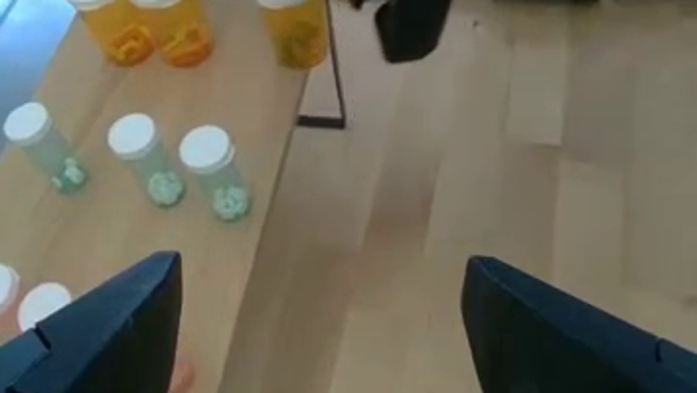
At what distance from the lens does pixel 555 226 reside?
1.710 ft

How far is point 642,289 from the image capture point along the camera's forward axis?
0.487 metres

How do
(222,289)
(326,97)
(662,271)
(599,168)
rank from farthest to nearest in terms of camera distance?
(326,97), (599,168), (662,271), (222,289)

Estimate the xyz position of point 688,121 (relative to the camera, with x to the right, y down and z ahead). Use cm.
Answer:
(27.6, -6.2, 56.1)

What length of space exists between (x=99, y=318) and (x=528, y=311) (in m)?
0.055

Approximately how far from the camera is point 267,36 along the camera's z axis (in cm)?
46.7

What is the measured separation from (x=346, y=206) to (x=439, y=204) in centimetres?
7.6

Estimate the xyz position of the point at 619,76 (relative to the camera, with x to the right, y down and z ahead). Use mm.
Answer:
(236, -107, 594)

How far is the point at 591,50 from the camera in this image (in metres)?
0.615

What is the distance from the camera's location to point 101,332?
7.2cm

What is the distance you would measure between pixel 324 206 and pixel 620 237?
0.229m

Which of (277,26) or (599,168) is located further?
(599,168)

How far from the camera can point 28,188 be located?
40.9cm

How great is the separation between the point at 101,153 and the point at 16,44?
1697mm

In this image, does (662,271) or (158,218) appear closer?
(158,218)

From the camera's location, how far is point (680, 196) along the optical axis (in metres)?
0.524

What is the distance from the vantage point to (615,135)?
22.04 inches

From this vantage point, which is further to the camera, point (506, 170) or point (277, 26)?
point (506, 170)

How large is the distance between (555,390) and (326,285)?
0.435 m

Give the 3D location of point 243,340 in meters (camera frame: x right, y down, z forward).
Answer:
(-0.082, 0.112, 0.494)

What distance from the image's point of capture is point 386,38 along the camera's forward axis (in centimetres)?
32.3

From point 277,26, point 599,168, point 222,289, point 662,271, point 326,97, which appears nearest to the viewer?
point 222,289

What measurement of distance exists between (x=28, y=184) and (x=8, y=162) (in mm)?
28
